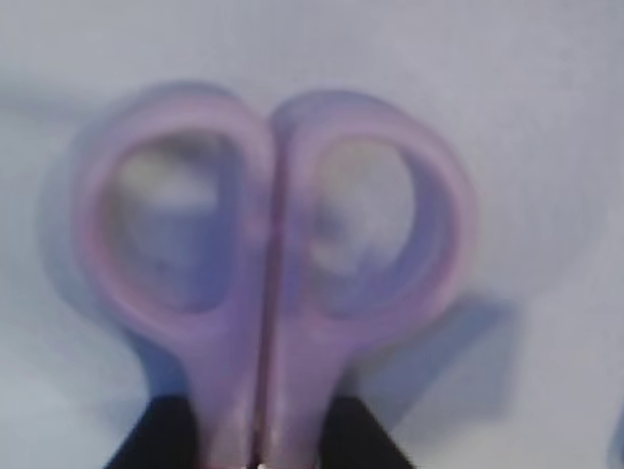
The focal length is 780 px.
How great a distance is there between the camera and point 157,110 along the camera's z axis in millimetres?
95

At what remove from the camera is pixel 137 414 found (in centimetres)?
11.2

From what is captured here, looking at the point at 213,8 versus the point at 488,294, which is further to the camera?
the point at 488,294

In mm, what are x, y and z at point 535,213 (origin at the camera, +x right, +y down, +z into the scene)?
(30, -3, 111)

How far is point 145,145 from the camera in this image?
9.6 cm

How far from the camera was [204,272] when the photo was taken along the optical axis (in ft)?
0.338

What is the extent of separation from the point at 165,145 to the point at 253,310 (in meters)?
0.025

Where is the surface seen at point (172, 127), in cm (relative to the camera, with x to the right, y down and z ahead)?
(-1.7, -1.3, 9.5)

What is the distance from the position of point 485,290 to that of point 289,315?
29mm

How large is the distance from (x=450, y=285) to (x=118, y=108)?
0.050 metres

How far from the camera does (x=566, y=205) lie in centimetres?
11.1

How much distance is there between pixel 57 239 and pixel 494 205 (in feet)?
0.193

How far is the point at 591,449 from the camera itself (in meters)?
0.128

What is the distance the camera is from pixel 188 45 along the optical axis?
0.310ft

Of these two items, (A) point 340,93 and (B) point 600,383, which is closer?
(A) point 340,93

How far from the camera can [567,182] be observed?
10.9 cm

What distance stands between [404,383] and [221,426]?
0.093 feet

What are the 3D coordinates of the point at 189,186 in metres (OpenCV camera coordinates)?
(-0.016, -0.006, 0.099)

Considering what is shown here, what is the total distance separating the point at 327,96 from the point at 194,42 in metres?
0.018

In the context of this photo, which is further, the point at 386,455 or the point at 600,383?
the point at 600,383

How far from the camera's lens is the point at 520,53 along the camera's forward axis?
0.333ft
